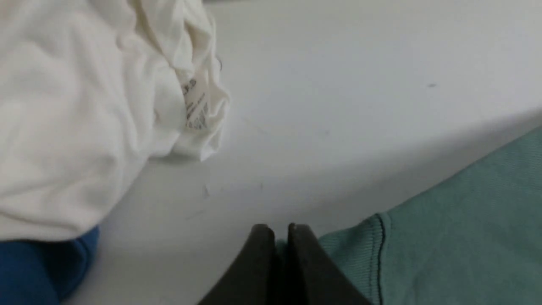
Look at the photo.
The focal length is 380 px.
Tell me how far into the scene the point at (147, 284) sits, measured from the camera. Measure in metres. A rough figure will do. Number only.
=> 0.16
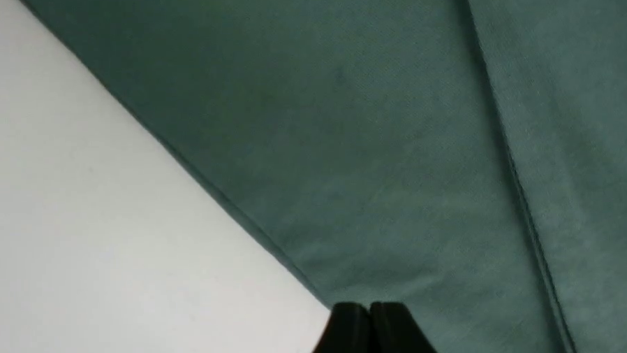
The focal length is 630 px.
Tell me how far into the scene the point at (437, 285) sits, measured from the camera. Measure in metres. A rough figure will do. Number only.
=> 0.18
